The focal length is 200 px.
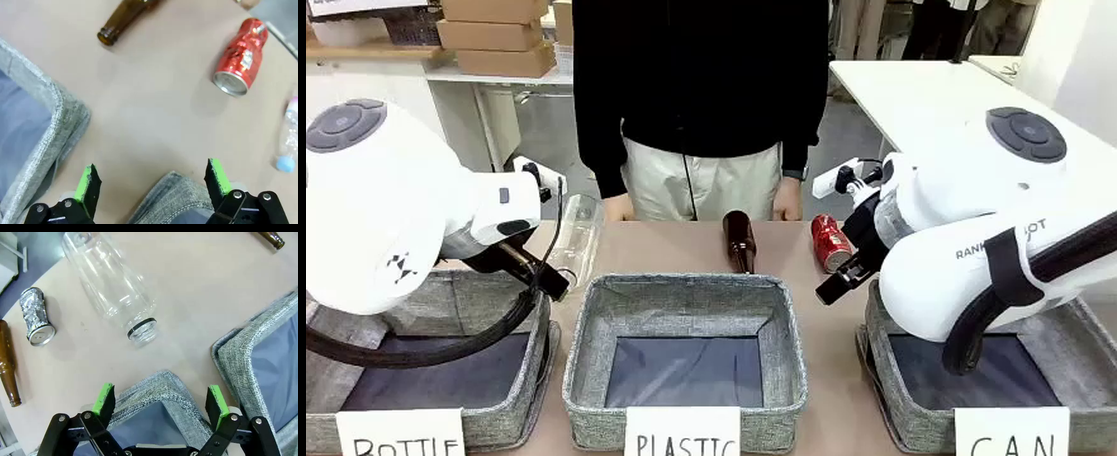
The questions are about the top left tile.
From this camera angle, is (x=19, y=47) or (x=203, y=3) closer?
(x=19, y=47)

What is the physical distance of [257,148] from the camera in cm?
27.3

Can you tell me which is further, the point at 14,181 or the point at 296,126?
the point at 296,126

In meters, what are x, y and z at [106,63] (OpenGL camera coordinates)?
(-0.057, 0.066, -0.257)

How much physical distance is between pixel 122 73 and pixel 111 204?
173 millimetres

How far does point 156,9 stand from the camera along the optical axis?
0.918 feet

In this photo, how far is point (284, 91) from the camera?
0.298 meters

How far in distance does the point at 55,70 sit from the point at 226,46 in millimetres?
261

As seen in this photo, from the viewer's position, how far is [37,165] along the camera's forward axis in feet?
0.454

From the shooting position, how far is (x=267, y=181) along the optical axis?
26.9cm

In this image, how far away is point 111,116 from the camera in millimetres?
248

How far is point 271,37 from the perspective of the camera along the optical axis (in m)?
0.311

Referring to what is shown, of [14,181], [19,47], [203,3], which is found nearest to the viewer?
[14,181]

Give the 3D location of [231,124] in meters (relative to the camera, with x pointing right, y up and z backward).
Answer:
(0.121, -0.017, -0.271)

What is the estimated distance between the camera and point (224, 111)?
272 millimetres

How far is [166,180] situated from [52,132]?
157 mm

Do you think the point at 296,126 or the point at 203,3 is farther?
the point at 203,3

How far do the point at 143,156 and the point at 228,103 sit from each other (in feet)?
0.474

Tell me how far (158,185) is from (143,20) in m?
0.234

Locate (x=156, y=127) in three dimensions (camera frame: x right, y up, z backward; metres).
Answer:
(0.010, -0.021, -0.254)

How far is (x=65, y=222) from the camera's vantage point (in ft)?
0.272

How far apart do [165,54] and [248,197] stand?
0.726 ft

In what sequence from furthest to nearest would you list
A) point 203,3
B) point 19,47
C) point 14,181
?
point 203,3 → point 19,47 → point 14,181
